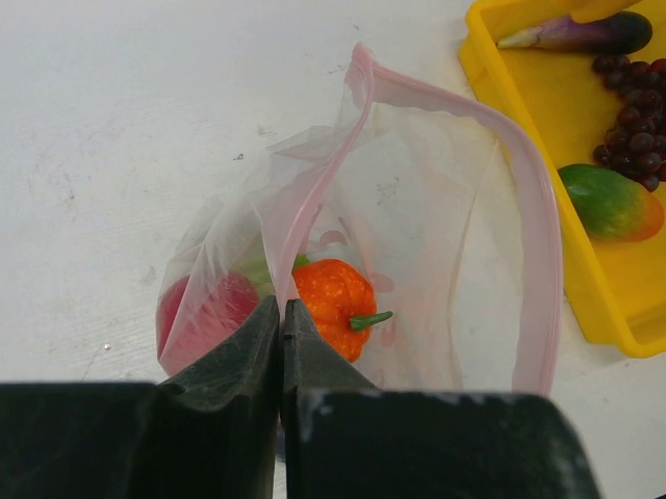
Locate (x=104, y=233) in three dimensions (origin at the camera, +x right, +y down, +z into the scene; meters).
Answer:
(-0.209, -0.015, 0.396)

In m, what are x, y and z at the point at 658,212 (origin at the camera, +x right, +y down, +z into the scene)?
(0.313, -0.036, 0.455)

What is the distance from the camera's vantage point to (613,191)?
444 mm

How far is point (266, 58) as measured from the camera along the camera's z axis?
473mm

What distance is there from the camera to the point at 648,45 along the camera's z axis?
1.780 feet

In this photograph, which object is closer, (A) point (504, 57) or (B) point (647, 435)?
(B) point (647, 435)

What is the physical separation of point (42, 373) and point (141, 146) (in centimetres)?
22.3

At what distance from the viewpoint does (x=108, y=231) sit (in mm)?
398

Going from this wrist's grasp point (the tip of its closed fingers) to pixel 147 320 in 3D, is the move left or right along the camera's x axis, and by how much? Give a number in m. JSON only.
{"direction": "left", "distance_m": 0.148}

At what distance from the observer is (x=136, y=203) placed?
0.409 meters

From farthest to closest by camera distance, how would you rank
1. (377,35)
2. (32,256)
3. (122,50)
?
1. (377,35)
2. (122,50)
3. (32,256)

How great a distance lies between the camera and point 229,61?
463 millimetres

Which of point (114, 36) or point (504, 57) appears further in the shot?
point (504, 57)

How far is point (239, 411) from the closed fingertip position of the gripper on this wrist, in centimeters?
8.7

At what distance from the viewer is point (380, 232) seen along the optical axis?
444 millimetres

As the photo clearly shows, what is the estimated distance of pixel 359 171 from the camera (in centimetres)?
45.7

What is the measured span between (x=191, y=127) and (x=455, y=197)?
27.6cm

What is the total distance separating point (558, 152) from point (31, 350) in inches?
21.92

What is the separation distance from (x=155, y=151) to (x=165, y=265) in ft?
0.376

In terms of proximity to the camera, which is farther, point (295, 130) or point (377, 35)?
point (377, 35)

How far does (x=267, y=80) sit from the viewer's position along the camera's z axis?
18.36 inches

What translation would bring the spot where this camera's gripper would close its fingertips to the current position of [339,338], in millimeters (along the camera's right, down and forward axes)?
(20, 42, 159)

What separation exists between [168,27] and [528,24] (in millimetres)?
393

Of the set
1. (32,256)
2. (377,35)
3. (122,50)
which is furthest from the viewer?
(377,35)

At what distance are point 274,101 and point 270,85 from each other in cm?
1.9

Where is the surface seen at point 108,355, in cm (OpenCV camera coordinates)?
(-19.3, 9.1, 37.2)

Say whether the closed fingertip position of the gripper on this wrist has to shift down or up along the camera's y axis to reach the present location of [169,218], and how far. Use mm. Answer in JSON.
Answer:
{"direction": "up", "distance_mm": 48}
